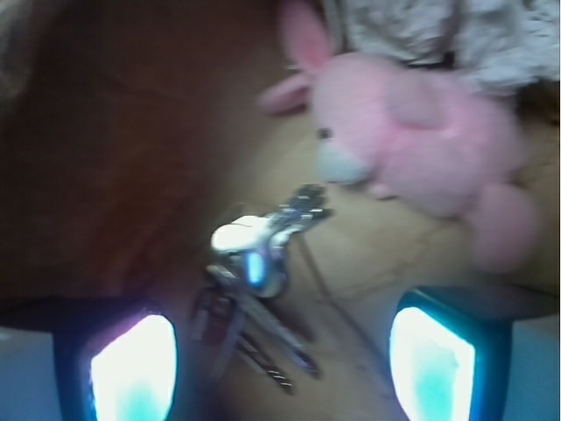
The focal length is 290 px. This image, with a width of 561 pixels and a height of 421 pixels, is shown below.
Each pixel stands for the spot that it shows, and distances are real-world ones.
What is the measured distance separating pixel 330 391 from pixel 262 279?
5.0 cm

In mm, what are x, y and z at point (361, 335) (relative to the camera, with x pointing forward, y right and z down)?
(107, 36, 45)

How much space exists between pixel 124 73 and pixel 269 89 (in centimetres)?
5.4

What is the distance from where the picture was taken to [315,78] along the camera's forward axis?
96 millimetres

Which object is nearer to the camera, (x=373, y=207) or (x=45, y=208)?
(x=45, y=208)

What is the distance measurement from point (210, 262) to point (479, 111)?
0.112 metres

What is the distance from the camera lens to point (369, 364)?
0.104 m

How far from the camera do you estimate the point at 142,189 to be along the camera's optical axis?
11.8 centimetres

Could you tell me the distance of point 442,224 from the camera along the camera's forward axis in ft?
0.329

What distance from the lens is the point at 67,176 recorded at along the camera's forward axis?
0.088 m

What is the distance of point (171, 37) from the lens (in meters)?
0.091

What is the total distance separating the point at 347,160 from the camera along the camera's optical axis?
0.090m

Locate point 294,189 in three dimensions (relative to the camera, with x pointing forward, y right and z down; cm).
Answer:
(12.2, 1.2, -1.0)

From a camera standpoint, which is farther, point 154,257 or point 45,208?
point 154,257

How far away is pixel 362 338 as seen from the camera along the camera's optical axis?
10.7 cm

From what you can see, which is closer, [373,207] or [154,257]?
[373,207]

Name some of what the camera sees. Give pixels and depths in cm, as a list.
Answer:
- pink plush bunny (412, 139): 7.6 cm
- silver keys (262, 281): 11.9 cm

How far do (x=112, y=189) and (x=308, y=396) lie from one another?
0.110m
